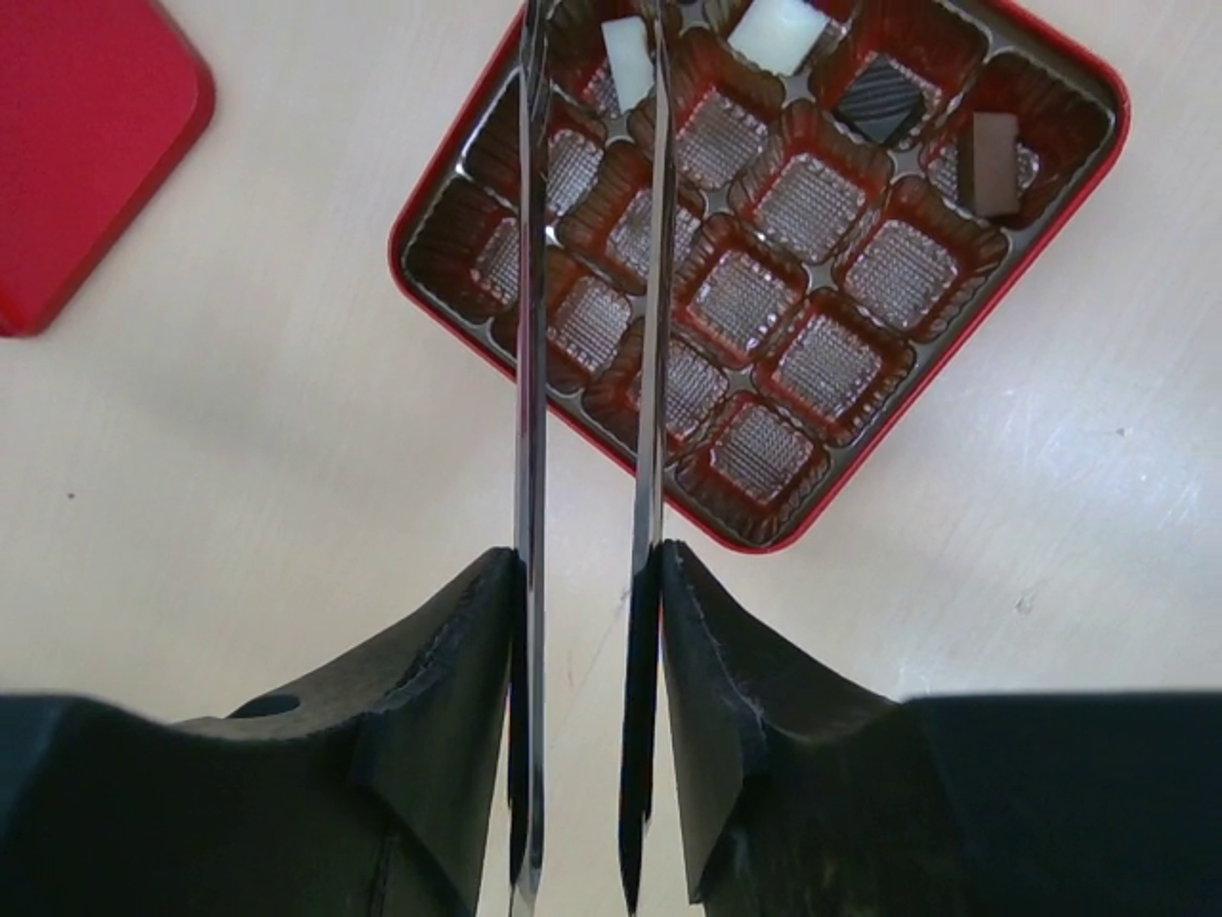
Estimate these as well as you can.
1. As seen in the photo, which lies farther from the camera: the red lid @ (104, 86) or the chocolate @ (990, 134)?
the red lid
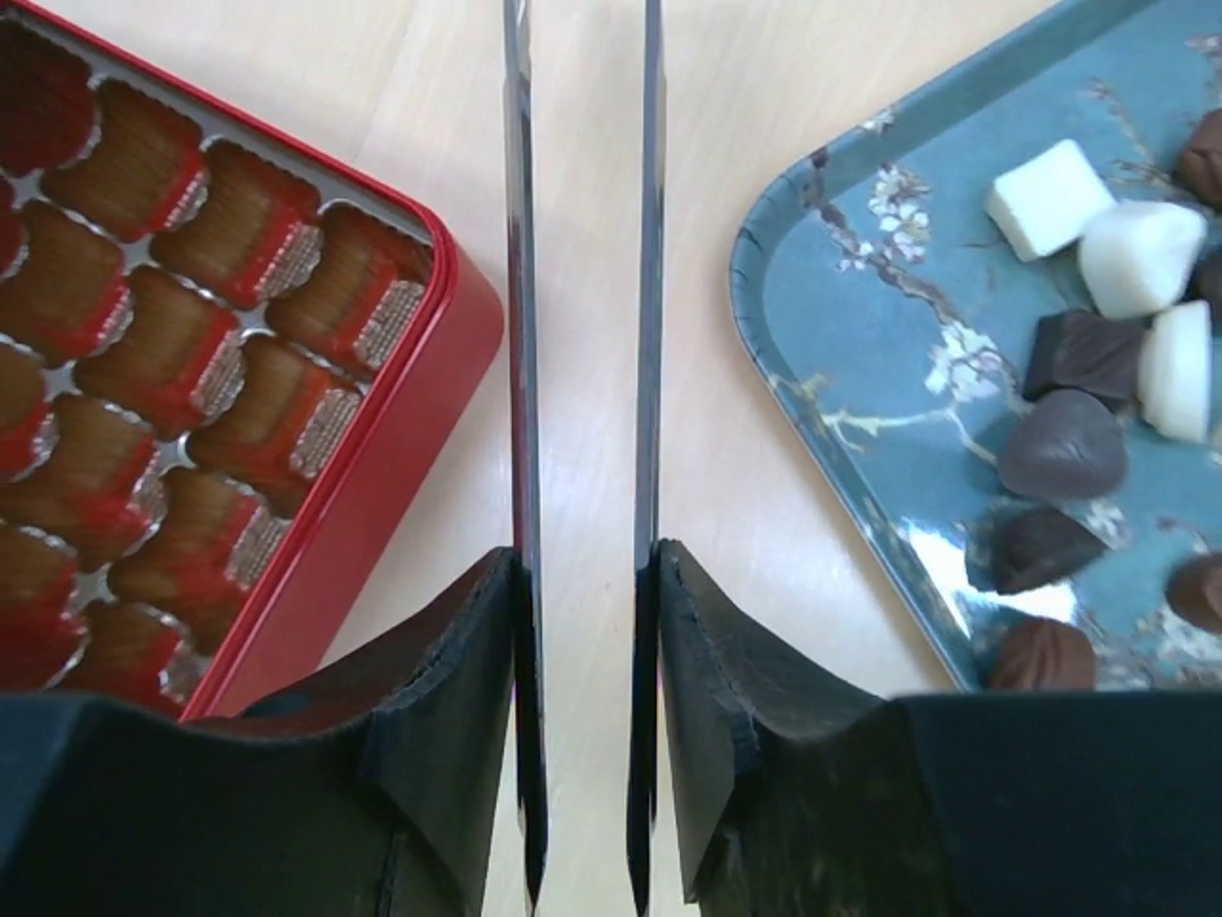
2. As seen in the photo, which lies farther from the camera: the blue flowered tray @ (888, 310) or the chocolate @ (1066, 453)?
the blue flowered tray
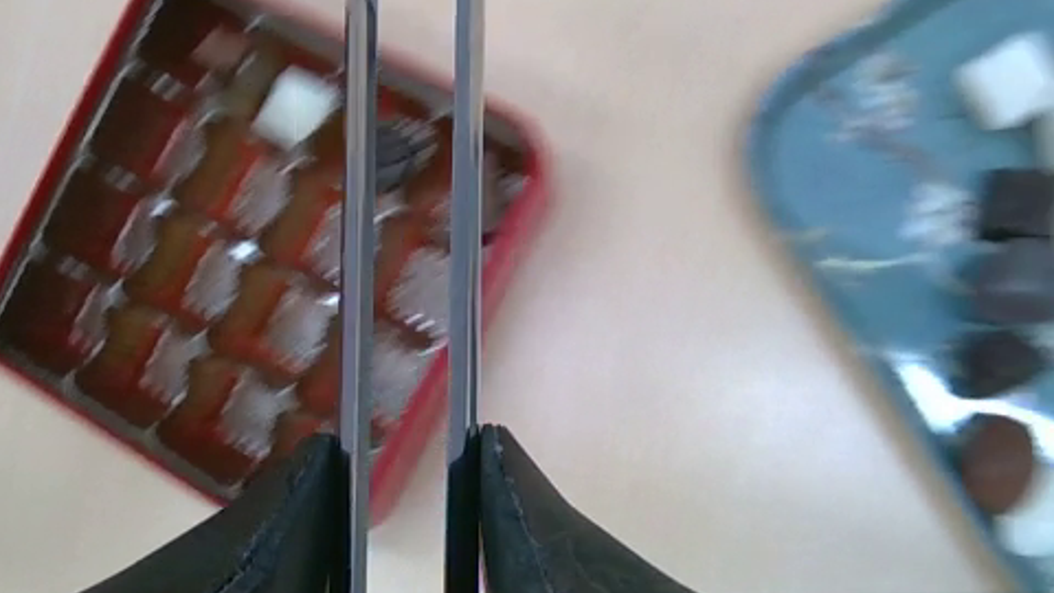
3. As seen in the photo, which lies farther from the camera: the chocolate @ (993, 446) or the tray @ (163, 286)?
the tray
